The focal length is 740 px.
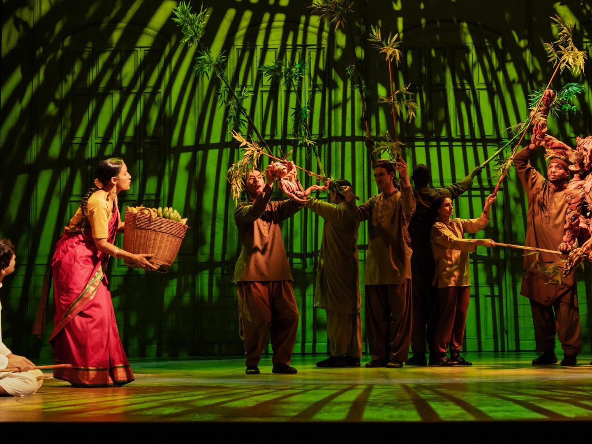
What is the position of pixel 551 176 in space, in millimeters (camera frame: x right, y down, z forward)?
(2008, -353, 5747)

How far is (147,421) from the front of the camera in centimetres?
247

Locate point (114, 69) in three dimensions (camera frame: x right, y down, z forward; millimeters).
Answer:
(-2005, -1683, 8161)

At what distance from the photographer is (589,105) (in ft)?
26.0

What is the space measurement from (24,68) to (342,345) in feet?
16.4

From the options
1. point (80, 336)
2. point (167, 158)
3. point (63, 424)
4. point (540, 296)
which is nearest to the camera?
point (63, 424)

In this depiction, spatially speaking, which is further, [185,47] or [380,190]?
[185,47]

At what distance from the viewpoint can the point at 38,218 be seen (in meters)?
7.99

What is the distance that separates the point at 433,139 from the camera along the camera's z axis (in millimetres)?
7953

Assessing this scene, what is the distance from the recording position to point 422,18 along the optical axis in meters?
8.09

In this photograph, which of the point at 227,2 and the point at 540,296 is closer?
the point at 540,296

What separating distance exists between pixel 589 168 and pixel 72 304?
3795 mm

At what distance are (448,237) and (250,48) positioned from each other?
3635 mm

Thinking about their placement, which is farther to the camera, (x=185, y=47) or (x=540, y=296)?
(x=185, y=47)

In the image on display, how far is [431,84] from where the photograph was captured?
8.02 m

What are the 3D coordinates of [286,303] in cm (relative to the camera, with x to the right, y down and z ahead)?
(-7, 58, 526)

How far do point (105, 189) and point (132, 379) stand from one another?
42.6 inches

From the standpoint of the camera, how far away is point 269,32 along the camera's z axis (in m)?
8.15

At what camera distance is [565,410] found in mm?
2649

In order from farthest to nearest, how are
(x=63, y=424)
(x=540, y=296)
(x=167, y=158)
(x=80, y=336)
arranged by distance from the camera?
1. (x=167, y=158)
2. (x=540, y=296)
3. (x=80, y=336)
4. (x=63, y=424)

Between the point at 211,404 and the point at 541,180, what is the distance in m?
3.85

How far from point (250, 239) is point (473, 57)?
4.05 meters

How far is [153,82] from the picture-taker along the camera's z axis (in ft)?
26.6
